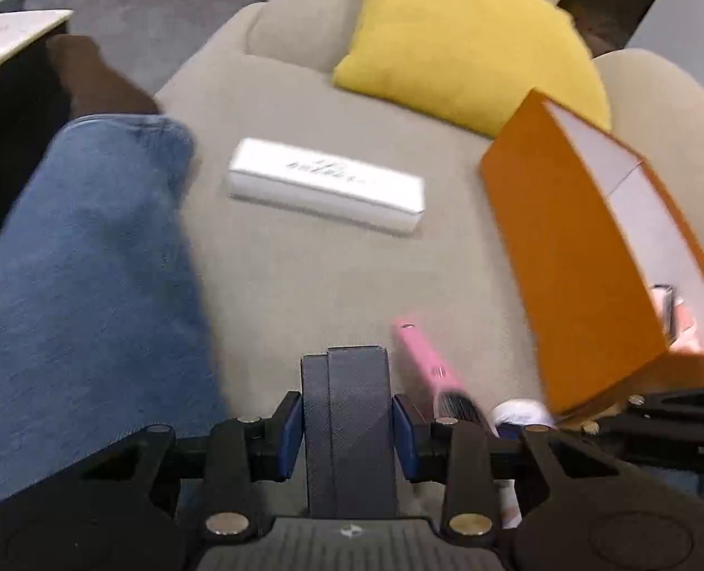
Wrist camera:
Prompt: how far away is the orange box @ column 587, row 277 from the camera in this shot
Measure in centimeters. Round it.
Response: ~26 cm

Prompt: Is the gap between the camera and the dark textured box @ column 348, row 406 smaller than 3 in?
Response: No

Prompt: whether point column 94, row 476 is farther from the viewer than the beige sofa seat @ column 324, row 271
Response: No

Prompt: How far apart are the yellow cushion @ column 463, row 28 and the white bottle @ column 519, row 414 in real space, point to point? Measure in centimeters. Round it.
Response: ~45 cm

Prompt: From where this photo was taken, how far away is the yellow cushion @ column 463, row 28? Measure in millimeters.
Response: ~430 mm

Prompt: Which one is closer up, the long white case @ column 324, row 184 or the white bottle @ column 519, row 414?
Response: The white bottle

